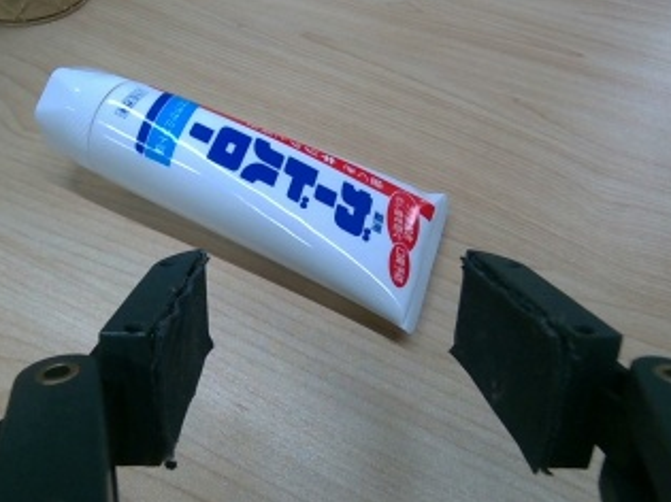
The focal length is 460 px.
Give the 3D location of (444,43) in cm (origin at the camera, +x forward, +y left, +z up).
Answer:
(26.0, -5.9, 11.4)

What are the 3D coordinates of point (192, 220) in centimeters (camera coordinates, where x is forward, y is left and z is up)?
(16.2, 5.1, 1.1)

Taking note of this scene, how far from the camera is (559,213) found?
0.197 meters

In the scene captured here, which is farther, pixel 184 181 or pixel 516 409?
pixel 184 181

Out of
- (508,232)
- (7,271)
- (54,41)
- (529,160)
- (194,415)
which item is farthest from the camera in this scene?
(54,41)

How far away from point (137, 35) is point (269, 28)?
0.073 meters

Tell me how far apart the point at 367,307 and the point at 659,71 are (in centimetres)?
22.3

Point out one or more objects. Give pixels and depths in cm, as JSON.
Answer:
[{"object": "toothpaste tube", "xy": [250, 183], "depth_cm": 15.4}]

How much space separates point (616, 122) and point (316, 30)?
0.523 ft

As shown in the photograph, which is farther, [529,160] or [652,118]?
[652,118]

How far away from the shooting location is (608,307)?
0.173 metres

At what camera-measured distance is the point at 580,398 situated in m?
0.073

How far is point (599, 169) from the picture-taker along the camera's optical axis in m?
0.214

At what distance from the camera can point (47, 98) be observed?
0.158 metres

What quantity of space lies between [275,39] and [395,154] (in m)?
0.104

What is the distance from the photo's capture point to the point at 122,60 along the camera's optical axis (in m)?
0.231

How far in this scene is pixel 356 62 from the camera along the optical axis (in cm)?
24.4

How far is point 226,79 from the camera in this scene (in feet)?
0.750
